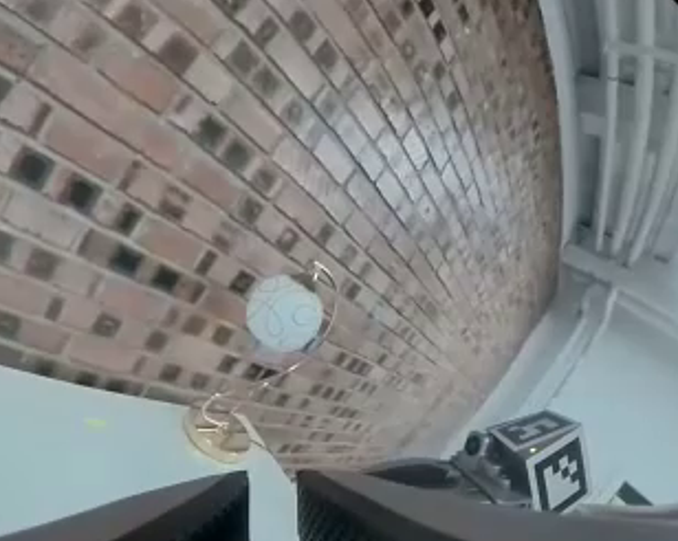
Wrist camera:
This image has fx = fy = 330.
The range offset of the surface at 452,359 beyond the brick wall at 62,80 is 1.39m.
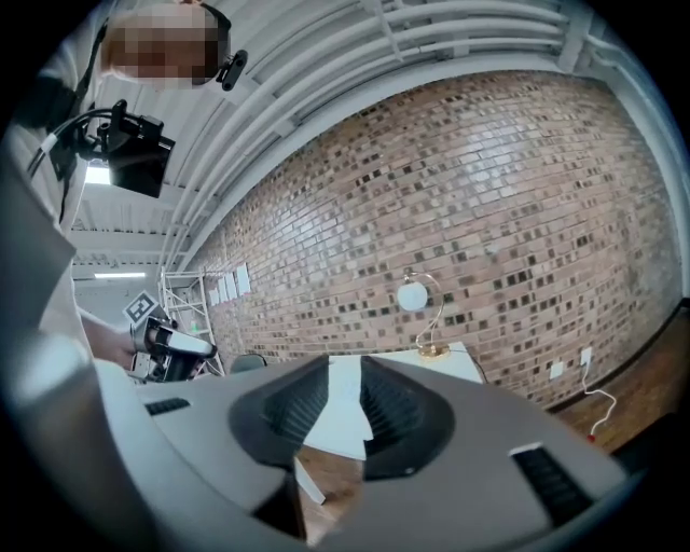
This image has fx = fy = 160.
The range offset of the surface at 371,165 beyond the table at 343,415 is 0.45m.
